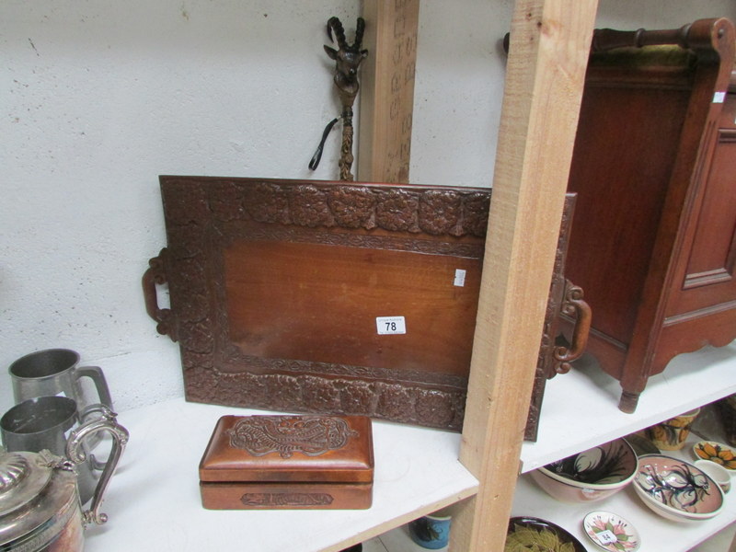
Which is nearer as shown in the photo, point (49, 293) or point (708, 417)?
point (49, 293)

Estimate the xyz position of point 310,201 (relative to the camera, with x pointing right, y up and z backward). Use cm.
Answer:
(-7, 9, -57)

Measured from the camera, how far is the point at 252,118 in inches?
25.1

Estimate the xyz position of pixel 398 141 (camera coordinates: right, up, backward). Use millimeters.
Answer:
(45, 197, -682)

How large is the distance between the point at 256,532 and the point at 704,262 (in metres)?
0.72

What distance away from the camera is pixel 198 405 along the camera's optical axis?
68cm

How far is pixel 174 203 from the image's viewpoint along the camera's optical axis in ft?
1.95

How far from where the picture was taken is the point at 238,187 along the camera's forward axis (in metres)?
0.58

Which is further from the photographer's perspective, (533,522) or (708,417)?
(708,417)

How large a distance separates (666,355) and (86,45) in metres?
0.88

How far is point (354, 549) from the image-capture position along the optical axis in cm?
81

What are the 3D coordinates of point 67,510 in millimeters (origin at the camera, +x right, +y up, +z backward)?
(-261, -203, -405)

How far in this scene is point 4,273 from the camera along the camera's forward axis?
0.56m

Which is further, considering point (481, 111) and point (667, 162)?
point (481, 111)

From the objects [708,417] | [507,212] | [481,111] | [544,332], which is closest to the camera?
[507,212]

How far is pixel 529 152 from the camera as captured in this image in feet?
1.39

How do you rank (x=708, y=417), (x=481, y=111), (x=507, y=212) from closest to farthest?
1. (x=507, y=212)
2. (x=481, y=111)
3. (x=708, y=417)

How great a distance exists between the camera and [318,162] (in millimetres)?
684

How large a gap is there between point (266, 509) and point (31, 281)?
15.7 inches

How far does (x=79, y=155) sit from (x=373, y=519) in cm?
54

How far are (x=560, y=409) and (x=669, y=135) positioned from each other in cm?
41

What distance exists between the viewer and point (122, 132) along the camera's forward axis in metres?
0.58

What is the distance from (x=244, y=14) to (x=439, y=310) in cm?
45
